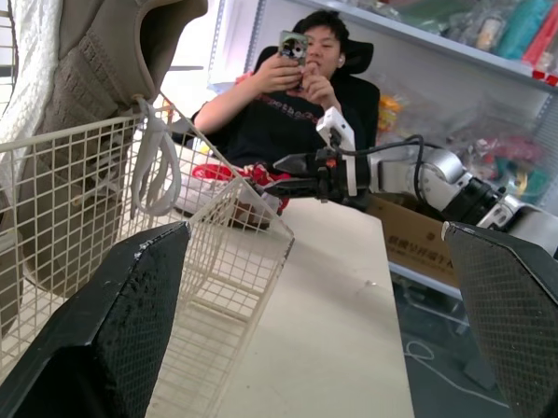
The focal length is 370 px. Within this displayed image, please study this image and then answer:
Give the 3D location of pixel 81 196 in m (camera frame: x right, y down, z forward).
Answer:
(-0.131, -0.008, 0.243)

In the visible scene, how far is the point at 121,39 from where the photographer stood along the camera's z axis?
0.219m

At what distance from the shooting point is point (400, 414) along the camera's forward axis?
342mm

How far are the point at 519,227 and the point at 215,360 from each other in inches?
13.94

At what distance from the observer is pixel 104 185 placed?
0.254 m

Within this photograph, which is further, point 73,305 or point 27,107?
point 27,107

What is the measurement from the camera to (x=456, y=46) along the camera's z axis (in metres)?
1.305

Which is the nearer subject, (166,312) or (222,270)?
(166,312)

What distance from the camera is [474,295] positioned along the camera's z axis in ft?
0.285

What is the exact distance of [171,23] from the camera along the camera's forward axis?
0.817 feet

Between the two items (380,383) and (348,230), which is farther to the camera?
(348,230)

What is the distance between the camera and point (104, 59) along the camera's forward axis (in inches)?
8.66

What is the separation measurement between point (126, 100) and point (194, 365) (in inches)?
8.74

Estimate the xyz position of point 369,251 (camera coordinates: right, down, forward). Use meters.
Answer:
(0.152, 0.071, 0.620)

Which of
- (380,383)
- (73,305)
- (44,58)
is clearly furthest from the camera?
(380,383)

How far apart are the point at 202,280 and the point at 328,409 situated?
177 mm

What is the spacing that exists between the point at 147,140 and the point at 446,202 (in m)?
0.353

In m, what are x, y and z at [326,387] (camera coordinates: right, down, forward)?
(0.044, 0.166, 0.342)

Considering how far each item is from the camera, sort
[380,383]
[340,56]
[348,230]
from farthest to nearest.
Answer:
[340,56] → [348,230] → [380,383]

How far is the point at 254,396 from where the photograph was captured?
0.310 meters

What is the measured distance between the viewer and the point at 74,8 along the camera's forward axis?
21.3 cm

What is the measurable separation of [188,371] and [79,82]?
23.6 cm

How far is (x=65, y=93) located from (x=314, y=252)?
399 millimetres
